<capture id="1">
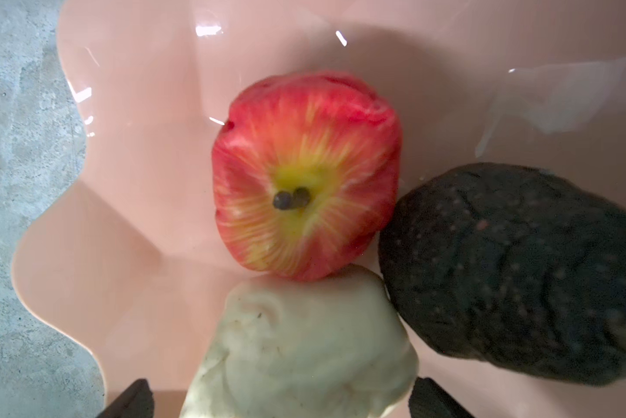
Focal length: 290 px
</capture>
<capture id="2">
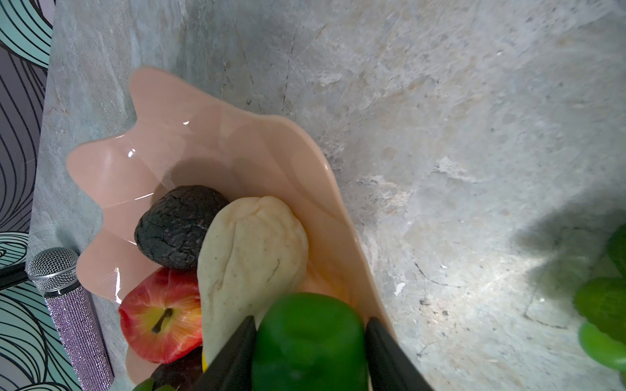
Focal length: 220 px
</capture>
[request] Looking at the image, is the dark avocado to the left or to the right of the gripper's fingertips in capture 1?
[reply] right
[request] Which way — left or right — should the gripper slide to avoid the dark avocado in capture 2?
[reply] right
